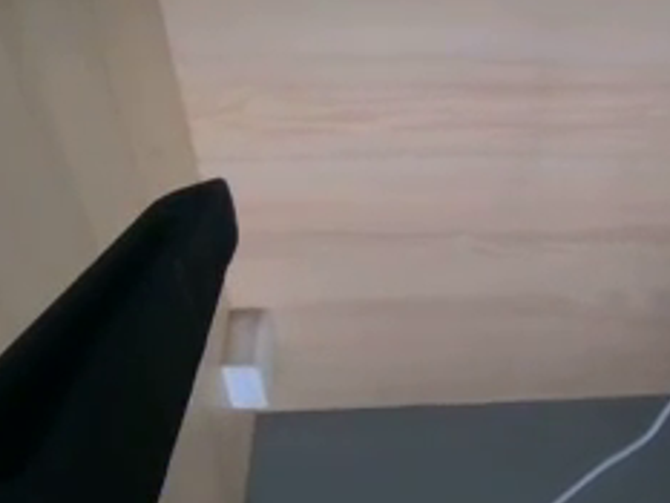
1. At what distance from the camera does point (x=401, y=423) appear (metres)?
Maybe 1.234 metres.
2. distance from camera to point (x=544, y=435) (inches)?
Somewhere near 47.2 inches.
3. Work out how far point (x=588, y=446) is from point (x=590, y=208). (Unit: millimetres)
Roughly 353 millimetres.
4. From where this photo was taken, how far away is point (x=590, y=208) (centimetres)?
Roughly 99.3 centimetres.
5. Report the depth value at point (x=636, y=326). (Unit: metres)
Estimated at 1.127 metres.
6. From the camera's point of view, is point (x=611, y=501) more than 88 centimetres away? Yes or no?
yes
